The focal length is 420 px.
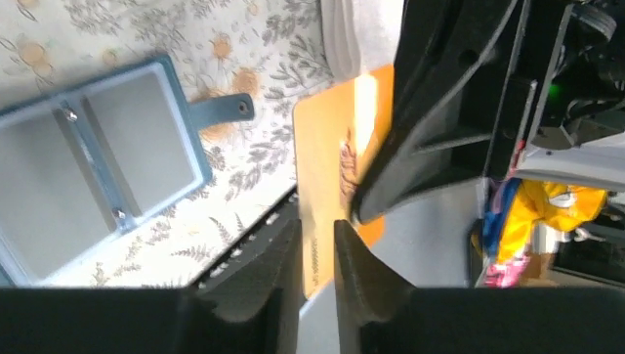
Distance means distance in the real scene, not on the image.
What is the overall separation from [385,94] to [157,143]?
19.0cm

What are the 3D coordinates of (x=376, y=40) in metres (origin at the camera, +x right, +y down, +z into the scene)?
(0.064, -0.137, 0.418)

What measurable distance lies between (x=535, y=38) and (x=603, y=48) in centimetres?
6.1

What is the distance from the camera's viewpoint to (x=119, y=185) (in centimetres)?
27.8

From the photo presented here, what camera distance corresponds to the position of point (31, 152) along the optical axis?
23.8 centimetres

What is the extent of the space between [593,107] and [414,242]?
16.71 inches

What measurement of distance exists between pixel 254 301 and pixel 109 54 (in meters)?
0.251

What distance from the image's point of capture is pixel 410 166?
182 mm

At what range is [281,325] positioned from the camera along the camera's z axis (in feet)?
0.238

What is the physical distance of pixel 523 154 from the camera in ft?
0.670

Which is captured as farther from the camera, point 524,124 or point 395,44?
point 395,44

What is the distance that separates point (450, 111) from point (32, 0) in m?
0.234

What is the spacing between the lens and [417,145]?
0.586 feet

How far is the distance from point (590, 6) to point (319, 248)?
190 mm

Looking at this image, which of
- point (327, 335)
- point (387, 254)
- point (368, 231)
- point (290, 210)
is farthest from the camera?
point (387, 254)

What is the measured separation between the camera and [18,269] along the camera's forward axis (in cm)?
23.8

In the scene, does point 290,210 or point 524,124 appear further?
point 290,210

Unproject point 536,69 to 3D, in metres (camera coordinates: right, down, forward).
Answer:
(0.104, -0.049, 0.189)

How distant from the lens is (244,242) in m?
0.386

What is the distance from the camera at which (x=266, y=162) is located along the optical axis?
0.392 meters

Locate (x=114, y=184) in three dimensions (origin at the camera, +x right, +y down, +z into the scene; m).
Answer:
(-0.128, 0.005, 0.275)

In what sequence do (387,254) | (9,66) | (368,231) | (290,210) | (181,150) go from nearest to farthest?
(368,231)
(9,66)
(181,150)
(290,210)
(387,254)

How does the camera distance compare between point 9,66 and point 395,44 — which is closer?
point 9,66
